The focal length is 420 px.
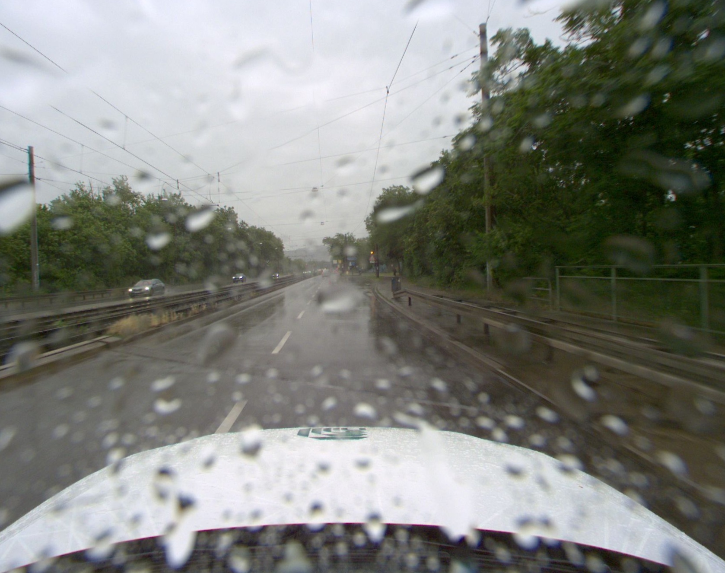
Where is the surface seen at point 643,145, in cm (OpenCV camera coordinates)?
(703, -351, 1108)

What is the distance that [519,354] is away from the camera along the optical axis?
282 inches

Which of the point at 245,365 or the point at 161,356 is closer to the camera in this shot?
the point at 245,365

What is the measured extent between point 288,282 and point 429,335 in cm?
3948

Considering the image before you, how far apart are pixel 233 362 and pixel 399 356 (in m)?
2.88

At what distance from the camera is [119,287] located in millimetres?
43779

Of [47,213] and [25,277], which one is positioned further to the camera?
[47,213]

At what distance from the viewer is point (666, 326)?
9.63m

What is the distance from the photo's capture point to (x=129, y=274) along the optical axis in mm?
51460

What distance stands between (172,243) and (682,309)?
68.0 metres

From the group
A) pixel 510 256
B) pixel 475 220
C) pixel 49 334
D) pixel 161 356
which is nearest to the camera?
pixel 161 356

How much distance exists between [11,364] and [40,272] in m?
33.6

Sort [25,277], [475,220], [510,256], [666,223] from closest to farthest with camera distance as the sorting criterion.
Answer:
[666,223] → [510,256] → [475,220] → [25,277]

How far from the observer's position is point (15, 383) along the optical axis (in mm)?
5672

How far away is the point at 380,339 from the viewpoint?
9.42 m

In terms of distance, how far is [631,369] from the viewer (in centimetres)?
442

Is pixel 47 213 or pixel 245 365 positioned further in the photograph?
pixel 47 213

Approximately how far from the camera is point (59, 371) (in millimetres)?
6496

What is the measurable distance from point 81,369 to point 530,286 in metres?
13.5

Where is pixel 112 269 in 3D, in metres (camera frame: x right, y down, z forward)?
(-26.92, -1.80, 42.76)

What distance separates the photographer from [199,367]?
21.9 ft

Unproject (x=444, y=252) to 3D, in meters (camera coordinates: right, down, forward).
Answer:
(4.56, -1.92, 24.16)

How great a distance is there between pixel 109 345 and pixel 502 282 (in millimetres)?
14745
